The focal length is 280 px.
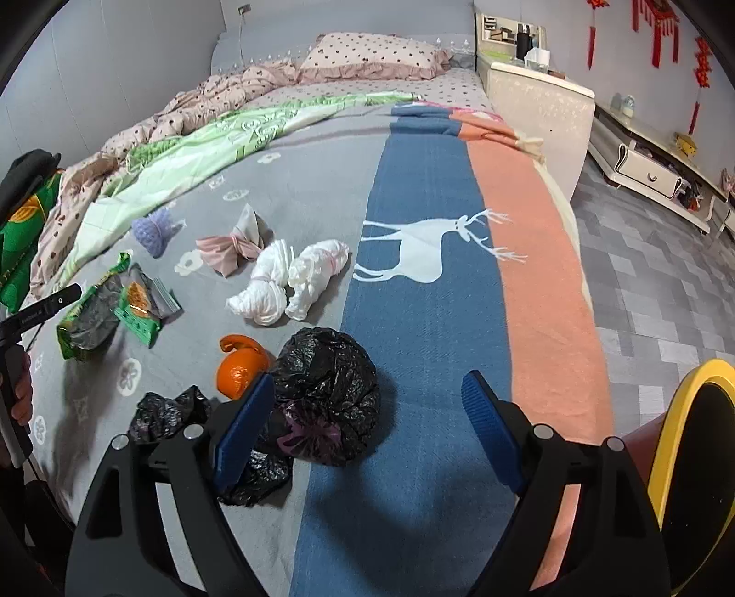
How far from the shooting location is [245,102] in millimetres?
1077

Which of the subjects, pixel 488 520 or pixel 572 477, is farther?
pixel 488 520

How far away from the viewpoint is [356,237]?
28.2 cm

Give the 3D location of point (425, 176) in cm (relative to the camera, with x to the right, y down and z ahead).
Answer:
(7.1, -15.6, 33.2)

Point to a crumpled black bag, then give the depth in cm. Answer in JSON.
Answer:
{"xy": [257, 473], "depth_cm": 14.1}

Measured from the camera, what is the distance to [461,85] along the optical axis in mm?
848

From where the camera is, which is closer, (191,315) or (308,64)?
(191,315)

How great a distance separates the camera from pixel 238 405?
0.083 meters

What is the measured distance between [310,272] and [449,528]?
0.677 ft

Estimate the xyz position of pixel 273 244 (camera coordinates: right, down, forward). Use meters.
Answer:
(-0.091, -0.051, 0.255)

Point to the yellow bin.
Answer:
(689, 459)

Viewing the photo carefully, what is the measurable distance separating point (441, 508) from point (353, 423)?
0.077 metres

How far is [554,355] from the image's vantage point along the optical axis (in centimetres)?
18.1

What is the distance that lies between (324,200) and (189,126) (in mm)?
1069

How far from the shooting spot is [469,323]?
7.95 inches

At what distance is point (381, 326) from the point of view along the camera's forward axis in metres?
0.213

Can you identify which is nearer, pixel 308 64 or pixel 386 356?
pixel 386 356

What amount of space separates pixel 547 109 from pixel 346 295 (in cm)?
110.6

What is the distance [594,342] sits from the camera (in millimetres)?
188
